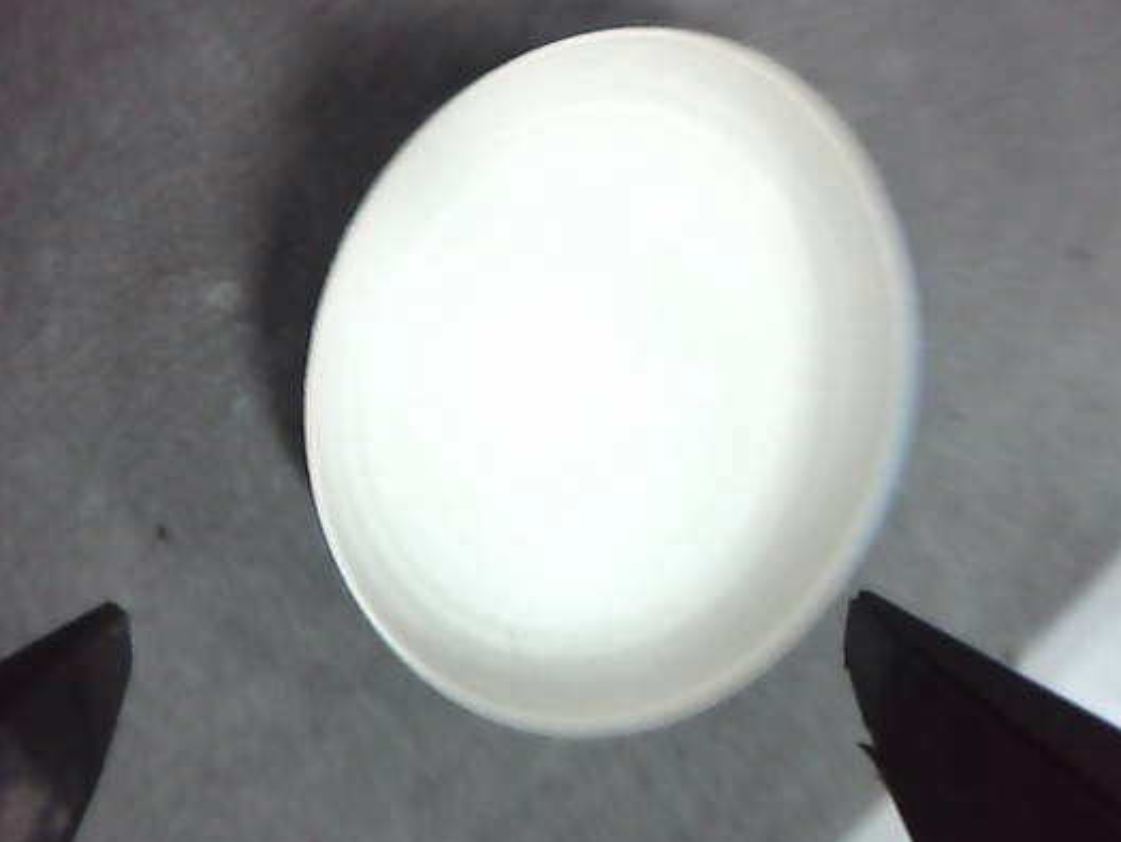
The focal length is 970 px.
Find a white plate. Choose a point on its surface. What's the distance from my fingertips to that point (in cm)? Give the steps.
Where the fingertips would meet: pixel (500, 625), depth ≈ 12.3 cm
White plate: pixel (616, 370), depth ≈ 31.0 cm
Ahead = object depth − fingertip depth = 31.0 − 12.3 = 18.7 cm
Right of the fingertips ≈ 3.9 cm
Down from the fingertips ≈ -3.6 cm
Distance = √(ahead² + right² + down²) = √(18.7² + 3.9² + (-3.6)²) = 19.4 cm
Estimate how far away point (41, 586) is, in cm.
26.5
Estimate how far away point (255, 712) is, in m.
0.290
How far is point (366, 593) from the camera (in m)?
0.270
